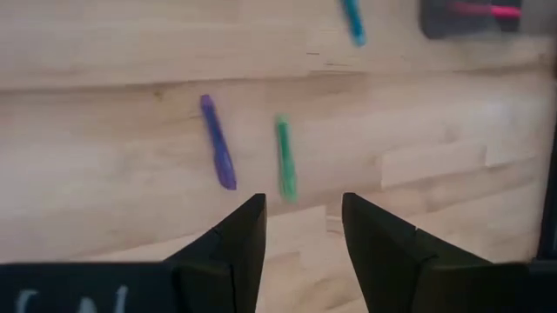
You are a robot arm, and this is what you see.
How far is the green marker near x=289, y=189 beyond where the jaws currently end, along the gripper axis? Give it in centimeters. approximately 17.0 cm
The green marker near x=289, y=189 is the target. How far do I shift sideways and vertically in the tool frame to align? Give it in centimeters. left by 0.2 cm / down by 7.6 cm
